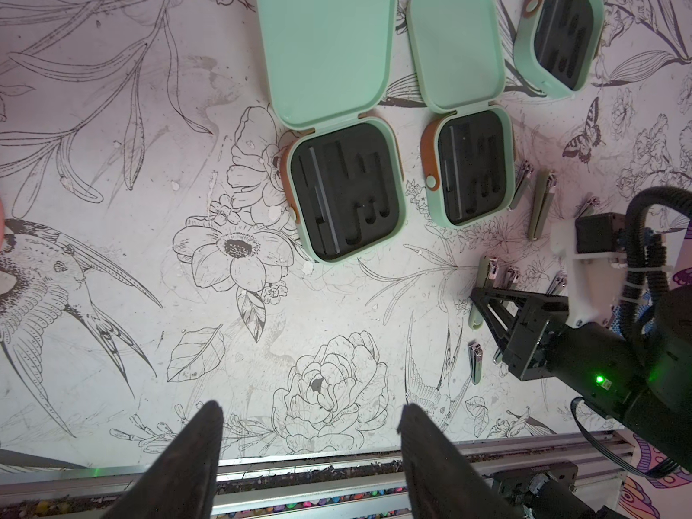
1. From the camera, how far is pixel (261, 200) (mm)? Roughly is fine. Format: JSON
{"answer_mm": 242}
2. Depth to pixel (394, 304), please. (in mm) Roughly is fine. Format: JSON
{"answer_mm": 325}
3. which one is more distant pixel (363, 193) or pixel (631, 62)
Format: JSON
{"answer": "pixel (631, 62)"}
